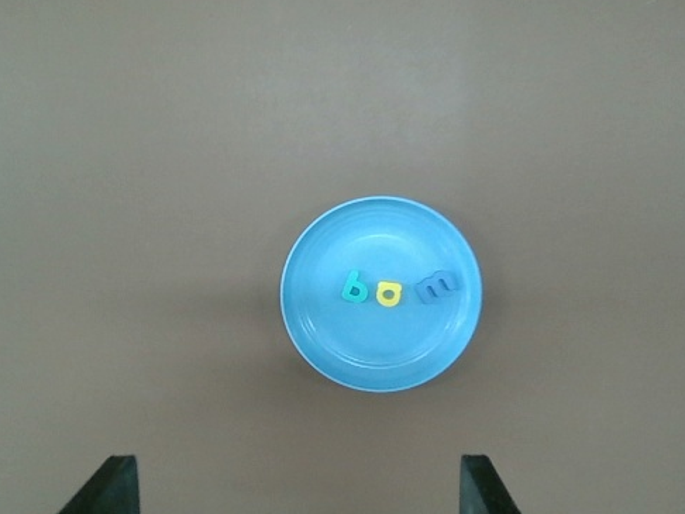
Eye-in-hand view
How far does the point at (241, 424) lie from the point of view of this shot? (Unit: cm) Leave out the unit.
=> 58.5
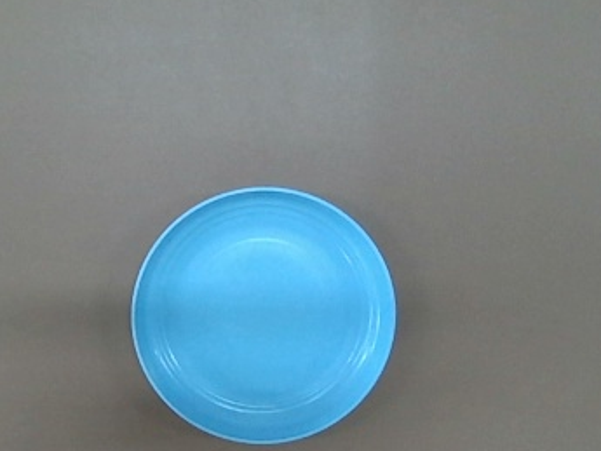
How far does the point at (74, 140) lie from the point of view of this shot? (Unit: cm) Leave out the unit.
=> 49.7
